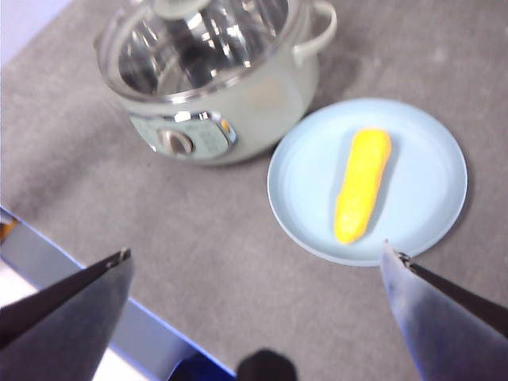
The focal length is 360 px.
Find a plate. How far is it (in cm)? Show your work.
Pixel: (429, 167)
Edge pixels: (267, 182), (467, 182)
Apparent size = 467 − 267 = 200 px
True size ≈ 19.9 cm
Depth = focal length × true size / apparent size = 360 × 19.9 / 200 = 35.8 cm
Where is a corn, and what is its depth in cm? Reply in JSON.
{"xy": [361, 186], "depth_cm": 35.5}
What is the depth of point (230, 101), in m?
0.340
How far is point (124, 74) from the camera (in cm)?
39.1
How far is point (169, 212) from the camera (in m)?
0.445
